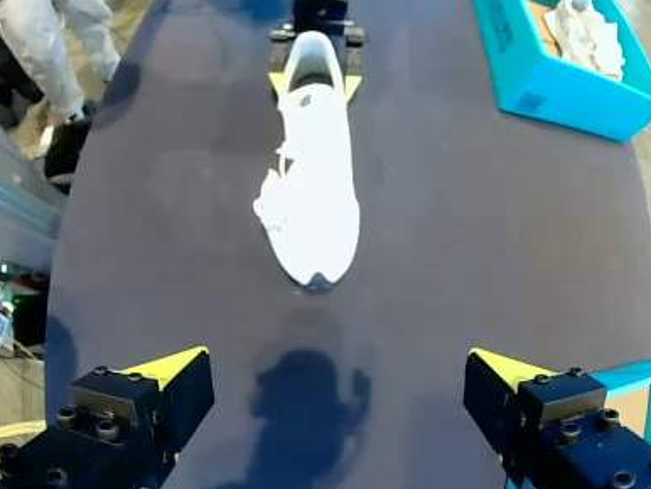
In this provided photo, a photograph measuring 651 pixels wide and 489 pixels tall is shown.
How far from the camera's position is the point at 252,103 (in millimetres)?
469

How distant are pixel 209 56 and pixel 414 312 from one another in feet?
1.593

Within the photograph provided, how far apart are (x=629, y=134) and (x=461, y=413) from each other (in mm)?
568

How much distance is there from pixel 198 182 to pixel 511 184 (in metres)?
0.431

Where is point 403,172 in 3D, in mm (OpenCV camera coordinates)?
(102, -93, 449)

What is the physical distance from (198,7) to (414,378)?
2.291 feet

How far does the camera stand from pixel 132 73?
48.1 centimetres

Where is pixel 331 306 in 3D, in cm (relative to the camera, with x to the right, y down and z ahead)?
(0.7, 7.1, 40.7)

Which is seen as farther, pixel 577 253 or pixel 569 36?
pixel 569 36

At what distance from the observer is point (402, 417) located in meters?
0.377

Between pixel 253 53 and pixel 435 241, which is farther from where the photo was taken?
pixel 253 53

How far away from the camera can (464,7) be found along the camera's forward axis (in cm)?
54.2

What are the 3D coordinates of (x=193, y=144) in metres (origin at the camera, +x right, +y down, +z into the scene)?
(-0.183, -0.136, 0.451)

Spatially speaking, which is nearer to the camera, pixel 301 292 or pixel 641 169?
pixel 301 292

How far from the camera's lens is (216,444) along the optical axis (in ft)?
1.189

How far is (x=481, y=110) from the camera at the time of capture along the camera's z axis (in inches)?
18.88

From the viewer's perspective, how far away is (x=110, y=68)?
1262mm

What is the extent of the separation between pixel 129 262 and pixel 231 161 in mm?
191

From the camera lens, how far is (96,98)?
52.26 inches

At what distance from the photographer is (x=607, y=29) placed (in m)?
0.410

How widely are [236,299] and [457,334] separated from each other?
0.267m
